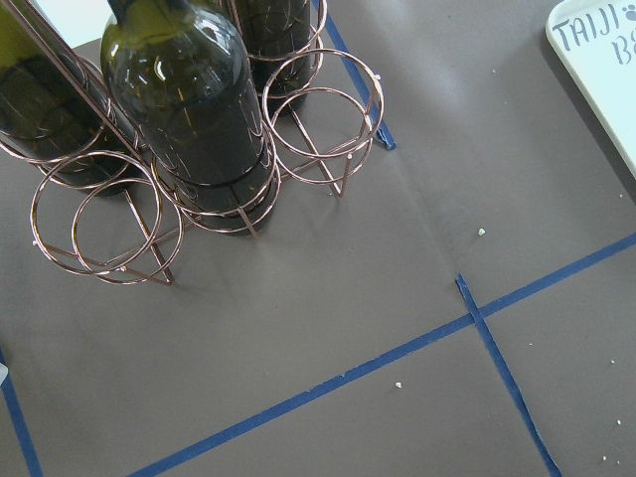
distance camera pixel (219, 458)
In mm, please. 391 mm
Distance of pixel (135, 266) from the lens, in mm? 419 mm
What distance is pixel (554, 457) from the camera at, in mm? 403 mm
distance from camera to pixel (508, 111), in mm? 465 mm
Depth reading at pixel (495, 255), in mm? 436 mm
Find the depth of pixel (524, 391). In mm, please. 412 mm
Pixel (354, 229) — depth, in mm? 435 mm
